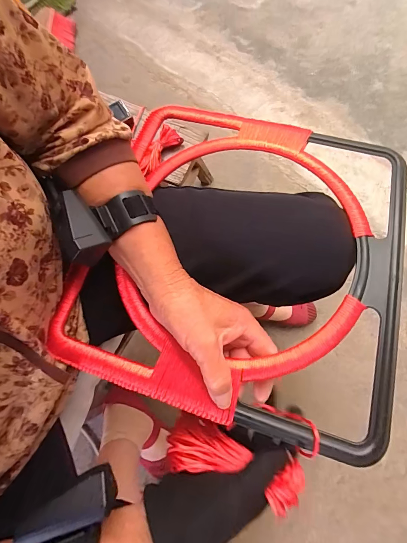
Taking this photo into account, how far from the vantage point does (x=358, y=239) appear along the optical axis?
308 millimetres

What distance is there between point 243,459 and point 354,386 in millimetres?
540

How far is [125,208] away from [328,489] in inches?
29.41

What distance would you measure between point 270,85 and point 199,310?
1065 mm

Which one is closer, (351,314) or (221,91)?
(351,314)

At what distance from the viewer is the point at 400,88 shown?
3.086 feet

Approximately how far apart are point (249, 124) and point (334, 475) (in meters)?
0.743

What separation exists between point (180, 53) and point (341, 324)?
1.248 m

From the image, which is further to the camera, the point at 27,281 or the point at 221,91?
the point at 221,91

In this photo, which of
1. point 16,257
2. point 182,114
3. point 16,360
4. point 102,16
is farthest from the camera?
point 102,16

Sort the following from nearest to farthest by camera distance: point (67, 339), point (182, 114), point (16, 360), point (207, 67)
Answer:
point (16, 360) → point (67, 339) → point (182, 114) → point (207, 67)

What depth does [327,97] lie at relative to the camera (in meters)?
1.018

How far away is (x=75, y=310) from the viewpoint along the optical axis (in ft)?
1.129

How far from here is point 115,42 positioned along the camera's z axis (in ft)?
3.479

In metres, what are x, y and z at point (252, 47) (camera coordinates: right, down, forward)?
(0.197, -0.895, 1.075)

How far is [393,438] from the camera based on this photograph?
0.716 m

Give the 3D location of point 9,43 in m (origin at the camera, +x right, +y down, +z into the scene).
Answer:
(-0.153, -0.180, 0.220)

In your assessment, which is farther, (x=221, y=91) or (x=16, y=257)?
(x=221, y=91)

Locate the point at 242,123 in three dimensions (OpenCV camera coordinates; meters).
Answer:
(0.052, -0.198, 0.374)

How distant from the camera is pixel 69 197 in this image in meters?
0.277

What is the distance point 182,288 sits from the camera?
0.918 ft

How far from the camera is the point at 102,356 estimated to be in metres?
0.318

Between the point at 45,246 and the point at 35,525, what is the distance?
0.213 metres
